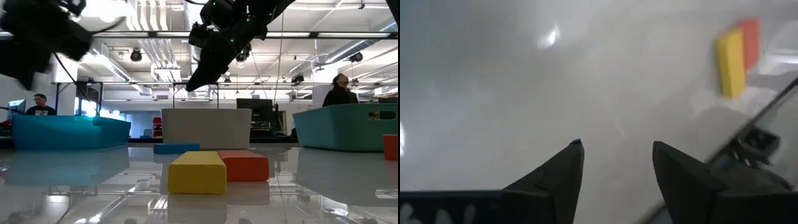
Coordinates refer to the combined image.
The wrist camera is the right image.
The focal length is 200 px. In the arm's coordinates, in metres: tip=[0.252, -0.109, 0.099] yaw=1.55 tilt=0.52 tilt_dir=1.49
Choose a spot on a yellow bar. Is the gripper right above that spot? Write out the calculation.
Yellow bar: pixel (729, 64)
Spot straight below the gripper: (557, 98)
Gap right in the picture ≈ 0.237 m
Gap up in the picture ≈ 0.019 m
Picture right, in the arm's axes = (cos(yaw), sin(yaw)) = (cos(1.55), sin(1.55)) = (0.021, 1.000)
Picture up, in the arm's axes = (-sin(yaw), cos(yaw)) = (-1.000, 0.021)
Move = gap right * picture right + gap up * picture up = 0.237 * (0.021, 1.000) + 0.019 * (-1.000, 0.021) = (-0.014, 0.237) m
Goal = tip + move = (0.252, -0.109) + (-0.014, 0.237) = (0.238, 0.128) m
Distance to move = sqrt((-0.014)^2 + 0.237^2) = 0.237 m
Lined up (within 0.02 m)? 0.237 >= 0.02, so no
